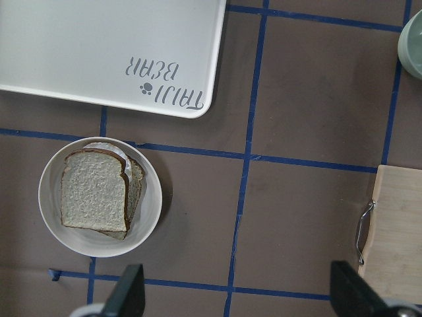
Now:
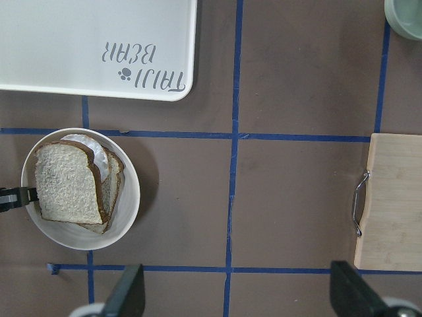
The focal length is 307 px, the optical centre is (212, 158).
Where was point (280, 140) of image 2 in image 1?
[290, 164]
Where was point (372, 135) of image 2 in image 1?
[379, 166]
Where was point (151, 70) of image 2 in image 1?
[172, 87]
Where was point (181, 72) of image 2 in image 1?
[201, 92]
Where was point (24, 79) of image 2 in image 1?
[47, 85]
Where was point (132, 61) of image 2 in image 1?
[155, 77]
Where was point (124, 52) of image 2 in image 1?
[147, 68]
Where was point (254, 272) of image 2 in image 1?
[255, 293]
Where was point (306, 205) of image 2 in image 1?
[311, 230]
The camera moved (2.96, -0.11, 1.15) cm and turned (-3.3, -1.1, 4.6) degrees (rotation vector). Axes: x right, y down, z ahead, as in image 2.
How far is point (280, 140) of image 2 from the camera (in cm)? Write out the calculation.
Match in image 1: (290, 164)
Lens distortion: small
Corrected for the turn = (290, 164) rotated by (3.3, 1.1, -4.6) degrees = (296, 140)
Disparity in x = 296 - 280 = 16 px
Pixels from centre = 296 - 212 = 84 px
Depth = (focal length * move right - pixels from centre * move ahead) / disparity = (307 * 2.96 - 84 * 1.15) / 16 = (908.72 - 96.6) / 16 = 812.12 / 16 = 50.8 cm
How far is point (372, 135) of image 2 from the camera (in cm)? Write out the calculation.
Match in image 1: (379, 166)
Lens distortion: small
Corrected for the turn = (379, 166) rotated by (3.3, 1.1, -4.6) degrees = (386, 134)
Disparity in x = 386 - 372 = 14 px
Pixels from centre = 386 - 212 = 174 px
Depth = (focal length * move right - pixels from centre * move ahead) / disparity = (307 * 2.96 - 174 * 1.15) / 14 = (908.72 - 200.1) / 14 = 708.62 / 14 = 50.6 cm
